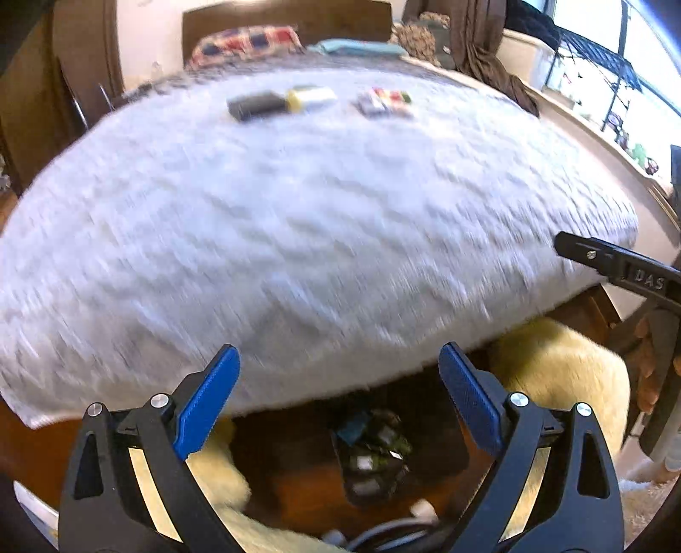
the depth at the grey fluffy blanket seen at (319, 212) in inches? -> About 6.8in.
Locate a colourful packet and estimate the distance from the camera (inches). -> (385, 99), 13.0in
